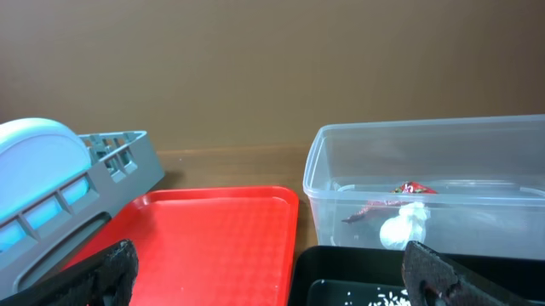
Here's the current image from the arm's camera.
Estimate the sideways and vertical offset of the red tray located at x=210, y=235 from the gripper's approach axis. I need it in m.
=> Aligning the claw with the red tray located at x=210, y=235 in the gripper frame takes 0.086 metres to the left and 0.199 metres down.
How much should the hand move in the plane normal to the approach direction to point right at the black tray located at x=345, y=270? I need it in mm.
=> Go 79 millimetres to the right and 163 millimetres down.
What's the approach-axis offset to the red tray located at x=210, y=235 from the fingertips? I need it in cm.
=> The red tray located at x=210, y=235 is 23.7 centimetres ahead.
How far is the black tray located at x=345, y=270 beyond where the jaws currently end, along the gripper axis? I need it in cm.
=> Approx. 14.1 centimetres.
